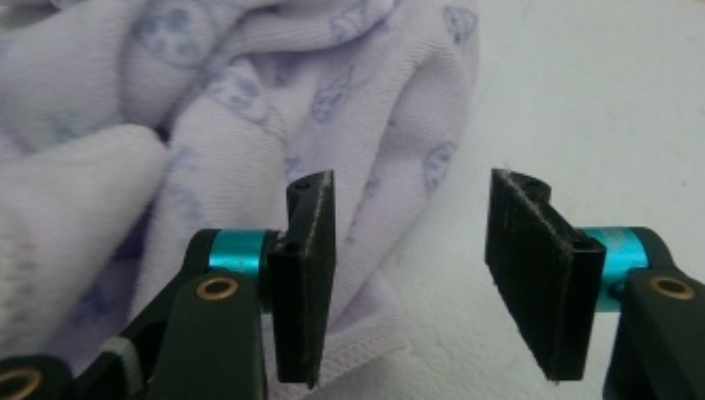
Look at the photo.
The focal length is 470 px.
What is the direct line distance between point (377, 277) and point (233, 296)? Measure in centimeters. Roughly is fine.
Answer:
Somewhere around 10 centimeters.
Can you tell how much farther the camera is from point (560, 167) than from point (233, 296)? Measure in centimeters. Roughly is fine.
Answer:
The gap is 13 centimeters.
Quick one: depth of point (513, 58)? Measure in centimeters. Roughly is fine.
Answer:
About 25 centimeters.
